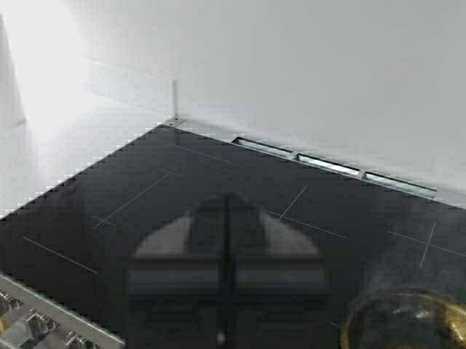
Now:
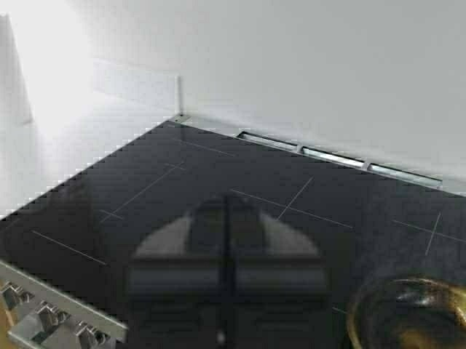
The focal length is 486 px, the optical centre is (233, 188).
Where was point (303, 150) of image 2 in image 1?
[298, 157]
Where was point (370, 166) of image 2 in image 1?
[366, 175]
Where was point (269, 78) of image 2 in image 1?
[265, 84]
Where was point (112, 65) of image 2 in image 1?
[107, 67]
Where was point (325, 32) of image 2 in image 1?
[323, 40]
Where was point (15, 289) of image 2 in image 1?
[4, 295]
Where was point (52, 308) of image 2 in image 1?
[41, 316]
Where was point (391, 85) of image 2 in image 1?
[387, 94]
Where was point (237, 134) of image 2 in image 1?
[231, 139]
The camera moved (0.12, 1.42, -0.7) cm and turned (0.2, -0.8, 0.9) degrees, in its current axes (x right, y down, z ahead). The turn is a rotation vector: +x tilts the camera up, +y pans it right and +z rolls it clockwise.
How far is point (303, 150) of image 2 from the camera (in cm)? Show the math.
In image 1: (298, 157)
Lens distortion: small
Corrected for the turn = (298, 157) rotated by (-0.2, 0.8, -0.9) degrees = (304, 158)
Disparity in y = 158 − 150 = 8 px, too small to triangulate
Estimated depth ≈ 91.8 cm
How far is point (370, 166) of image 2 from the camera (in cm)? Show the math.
In image 1: (366, 175)
Lens distortion: small
Corrected for the turn = (366, 175) rotated by (-0.2, 0.8, -0.9) degrees = (373, 175)
Disparity in y = 175 − 166 = 9 px, too small to triangulate
Estimated depth ≈ 86.4 cm
